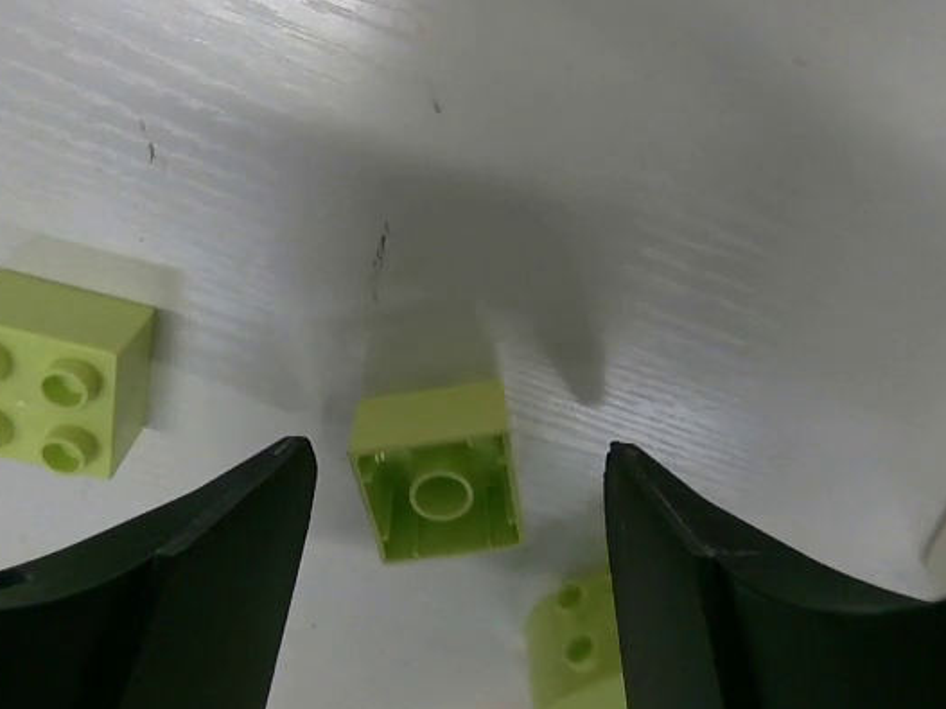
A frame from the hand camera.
Prompt: Would choosing the lime-green brick at (x=47, y=358) be an error if the request was for whichever of the lime-green brick at (x=47, y=358) and the green brick at (x=573, y=636) is further right in the image?
Response: Yes.

Prompt: Which way should the camera pan to bring the lime-green brick at (x=47, y=358) to the middle of the frame: left or right?
Response: Left.

Prompt: Tearing strips off a print of this image starting at its bottom, which of the lime-green brick at (x=47, y=358) or the green brick at (x=573, y=636) is torn away first?
Response: The green brick.

Prompt: With y pointing up, when moving the mouse from the green brick at (x=573, y=636) to the lime-green brick at (x=47, y=358), is the vertical offset positive or negative?
Response: Positive.

